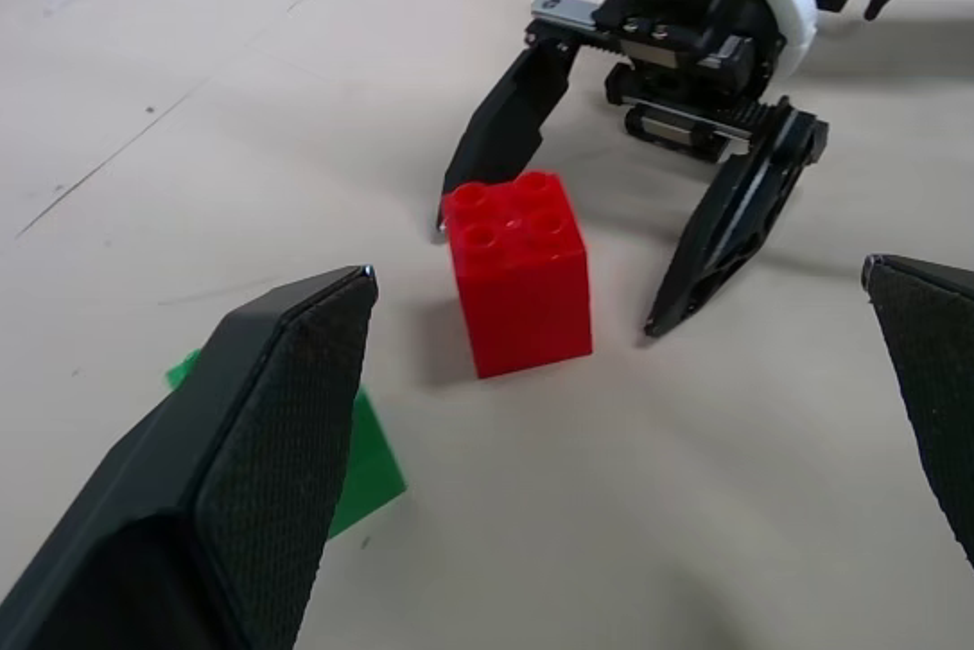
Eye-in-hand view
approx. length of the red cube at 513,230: 4.6 centimetres
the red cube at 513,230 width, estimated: 2.8 centimetres
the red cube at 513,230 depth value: 16.1 centimetres
